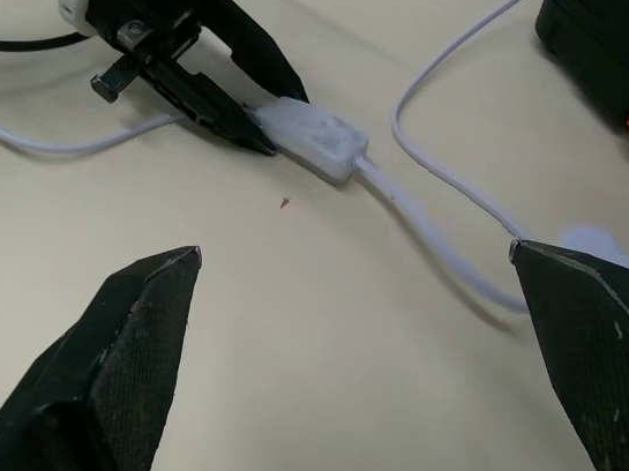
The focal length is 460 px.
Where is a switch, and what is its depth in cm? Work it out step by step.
Pixel: (312, 134)
Opposite edges: (290, 157), (321, 108)
Span in the image = √((321 − 290)² + (157 − 108)²) = 58 px
Physical span ≈ 3.0 cm
Depth = focal length × physical span / span in the image = 460 × 3.0 / 58 = 23.8 cm
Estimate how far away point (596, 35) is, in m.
0.250
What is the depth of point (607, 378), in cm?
6.9
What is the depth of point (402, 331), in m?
0.184
